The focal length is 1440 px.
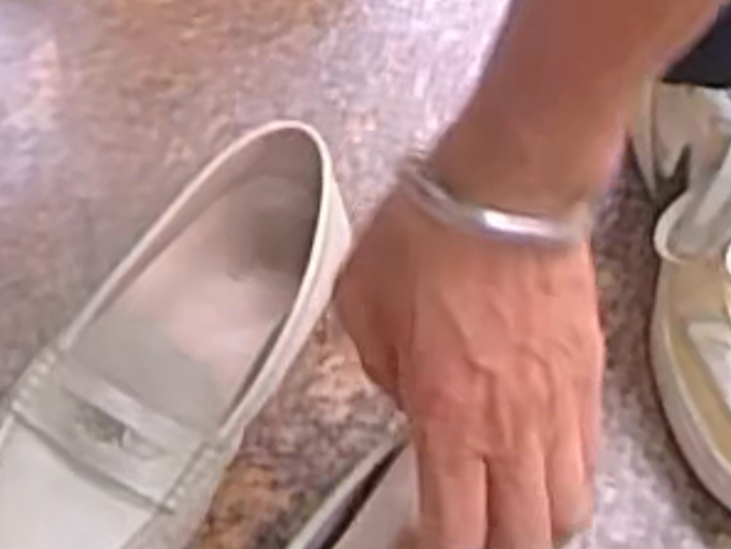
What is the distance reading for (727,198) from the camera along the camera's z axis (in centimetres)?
60.6

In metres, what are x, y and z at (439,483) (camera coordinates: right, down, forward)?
(0.023, 0.067, 0.472)

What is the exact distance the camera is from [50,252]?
633mm

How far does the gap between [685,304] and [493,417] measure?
7.25 inches

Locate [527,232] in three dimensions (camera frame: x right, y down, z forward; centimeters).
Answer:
(5.0, -1.3, 46.6)

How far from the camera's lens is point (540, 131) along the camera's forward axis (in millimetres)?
428

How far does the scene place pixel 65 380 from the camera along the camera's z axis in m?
0.545

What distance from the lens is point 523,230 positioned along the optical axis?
46.6 cm

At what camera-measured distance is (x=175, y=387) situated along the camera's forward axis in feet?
1.775

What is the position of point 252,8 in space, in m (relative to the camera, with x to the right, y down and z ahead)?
(-0.058, -0.138, 0.740)

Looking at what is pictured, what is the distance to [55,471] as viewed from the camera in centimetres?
53.2

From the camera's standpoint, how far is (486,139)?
44.1 centimetres

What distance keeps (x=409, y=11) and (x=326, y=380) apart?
233mm

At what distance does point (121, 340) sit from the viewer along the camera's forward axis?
560mm

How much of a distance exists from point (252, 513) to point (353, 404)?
0.067m

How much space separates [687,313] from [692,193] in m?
0.050

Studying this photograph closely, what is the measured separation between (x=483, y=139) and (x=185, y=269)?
0.198 metres

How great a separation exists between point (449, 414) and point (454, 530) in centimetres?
3.8
